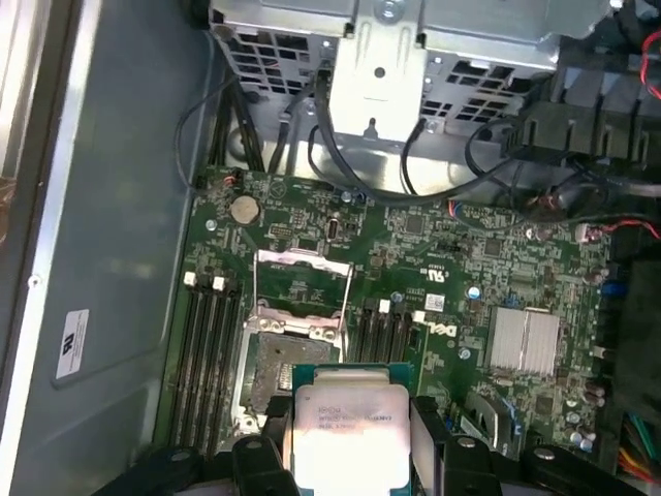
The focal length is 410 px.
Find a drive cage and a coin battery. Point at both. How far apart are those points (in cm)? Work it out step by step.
Drive cage: pixel (382, 62), depth ≈ 22.0 cm
Coin battery: pixel (245, 211), depth ≈ 29.4 cm
Difference across the image ≈ 11.5 cm
Depth difference = 29.4 - 22.0 = 7.4 cm
Straight-line distance = sqrt(difference across the image^2 + depth difference^2) = sqrt(11.5^2 + 7.4^2) = 13.7 cm
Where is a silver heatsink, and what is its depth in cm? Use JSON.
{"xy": [527, 341], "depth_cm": 28.2}
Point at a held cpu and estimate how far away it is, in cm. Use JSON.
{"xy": [346, 428], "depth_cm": 15.1}
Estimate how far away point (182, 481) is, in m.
0.096
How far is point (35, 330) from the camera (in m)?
0.149
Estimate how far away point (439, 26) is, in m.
0.221
